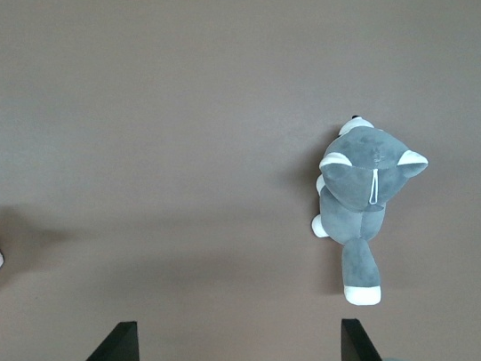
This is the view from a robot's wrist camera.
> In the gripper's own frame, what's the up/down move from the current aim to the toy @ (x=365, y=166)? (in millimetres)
69 mm up
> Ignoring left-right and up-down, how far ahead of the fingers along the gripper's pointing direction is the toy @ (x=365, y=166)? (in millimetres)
approximately 284 mm
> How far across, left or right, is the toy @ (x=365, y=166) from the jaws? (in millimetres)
145 mm to the right
